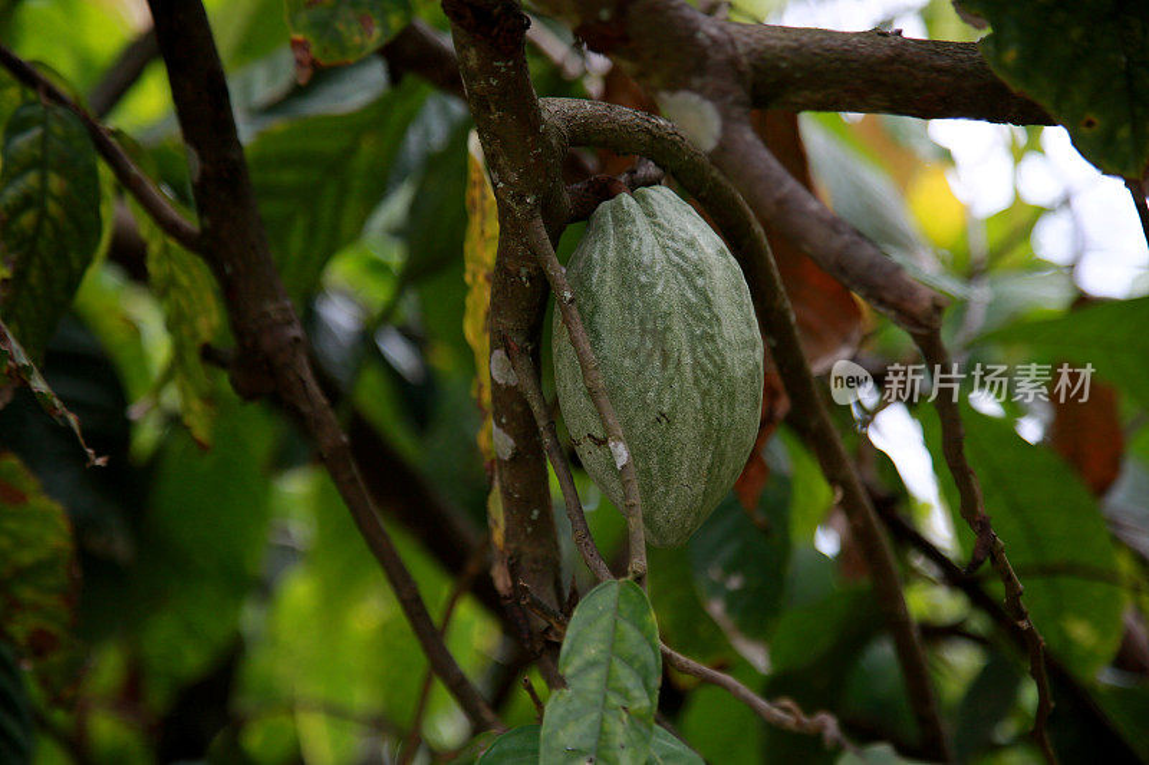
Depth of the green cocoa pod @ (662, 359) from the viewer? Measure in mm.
About 677 mm
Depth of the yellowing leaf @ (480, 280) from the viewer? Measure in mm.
About 801 mm
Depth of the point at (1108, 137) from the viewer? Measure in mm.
About 698 mm
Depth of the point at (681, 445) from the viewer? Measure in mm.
About 678 mm
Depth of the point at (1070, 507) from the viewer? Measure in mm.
About 1007 mm
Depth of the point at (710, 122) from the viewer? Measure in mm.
About 748 mm
